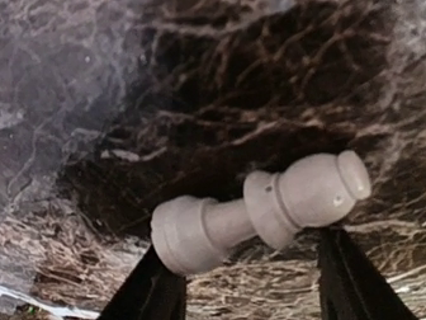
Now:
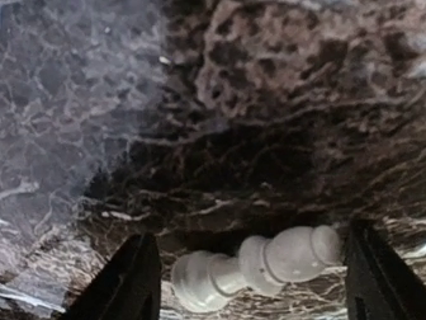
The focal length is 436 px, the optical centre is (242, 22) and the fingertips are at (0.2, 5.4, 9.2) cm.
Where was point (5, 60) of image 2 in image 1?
out of view
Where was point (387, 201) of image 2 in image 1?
out of view
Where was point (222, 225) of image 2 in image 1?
[257, 161]
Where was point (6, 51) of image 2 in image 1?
out of view
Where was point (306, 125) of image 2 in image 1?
[389, 1]
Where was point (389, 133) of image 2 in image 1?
out of view
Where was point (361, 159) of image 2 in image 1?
out of view
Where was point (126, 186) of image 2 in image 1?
[141, 106]
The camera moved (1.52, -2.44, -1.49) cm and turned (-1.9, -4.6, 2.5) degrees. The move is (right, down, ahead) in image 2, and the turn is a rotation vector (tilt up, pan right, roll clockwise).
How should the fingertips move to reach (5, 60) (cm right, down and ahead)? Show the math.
Match in image 1: out of view, so can't triangulate
Depth ≈ 7.8 cm
Right of the camera ≈ -4.8 cm
Down from the camera ≈ 0.8 cm
From the fingertips = (right, down, depth) − fingertips = (-4.8, 0.8, 7.8) − (0.2, 5.4, 9.2) = (-5.0, -4.6, -1.4) cm
If I closed now, would that point be between the fingertips? no
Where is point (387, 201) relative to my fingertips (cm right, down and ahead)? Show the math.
Match in image 1: out of view, so can't triangulate
Depth ≈ 8.4 cm
Right of the camera ≈ 3.1 cm
Down from the camera ≈ 3.8 cm
From the fingertips = (right, down, depth) − fingertips = (3.1, 3.8, 8.4) − (0.2, 5.4, 9.2) = (2.9, -1.6, -0.8) cm
If I closed now, would that point be between the fingertips? maybe
